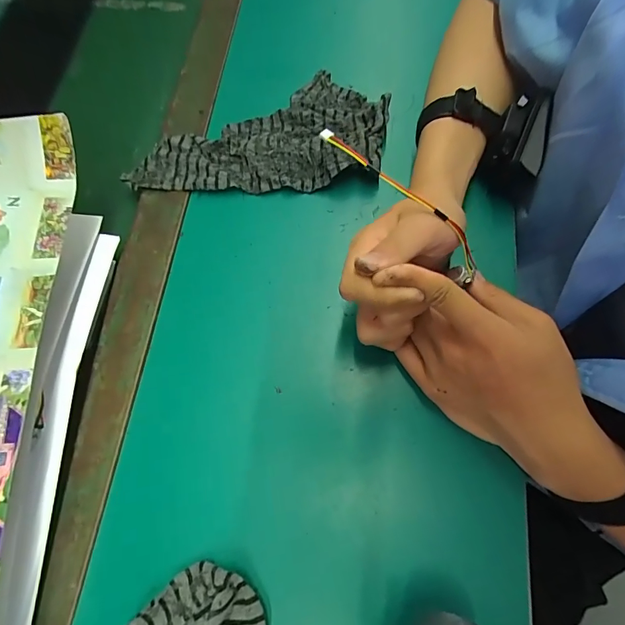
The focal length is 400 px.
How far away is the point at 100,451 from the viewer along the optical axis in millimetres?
309

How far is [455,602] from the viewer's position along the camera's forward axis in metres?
0.269

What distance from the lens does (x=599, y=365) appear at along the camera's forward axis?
0.870ft

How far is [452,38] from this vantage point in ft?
1.176

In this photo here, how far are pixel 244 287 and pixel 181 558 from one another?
0.693 ft

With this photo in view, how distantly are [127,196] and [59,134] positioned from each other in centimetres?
11.1

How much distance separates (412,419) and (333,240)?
16.9cm

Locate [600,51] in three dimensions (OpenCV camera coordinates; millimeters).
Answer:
(176, -159, 242)

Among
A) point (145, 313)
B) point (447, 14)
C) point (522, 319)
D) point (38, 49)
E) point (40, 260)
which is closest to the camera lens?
point (522, 319)

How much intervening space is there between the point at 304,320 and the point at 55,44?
0.591m

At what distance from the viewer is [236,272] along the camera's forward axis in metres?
0.357

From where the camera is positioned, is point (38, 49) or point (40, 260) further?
point (38, 49)

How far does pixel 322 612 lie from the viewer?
0.891 ft

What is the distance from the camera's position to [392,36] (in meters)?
0.888

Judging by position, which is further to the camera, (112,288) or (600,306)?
(112,288)

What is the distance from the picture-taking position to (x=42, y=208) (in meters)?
0.307

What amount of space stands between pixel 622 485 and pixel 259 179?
1.179 ft

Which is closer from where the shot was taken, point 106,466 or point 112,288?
point 106,466

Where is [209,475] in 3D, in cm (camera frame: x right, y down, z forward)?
(-7.9, 12.5, 30.5)

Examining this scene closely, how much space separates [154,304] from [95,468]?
0.136 metres

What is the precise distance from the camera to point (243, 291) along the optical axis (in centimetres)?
35.0

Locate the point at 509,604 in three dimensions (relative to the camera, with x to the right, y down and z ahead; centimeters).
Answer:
(12.9, 19.1, 26.1)

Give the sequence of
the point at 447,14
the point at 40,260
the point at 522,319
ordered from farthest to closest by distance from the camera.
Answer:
the point at 447,14
the point at 40,260
the point at 522,319
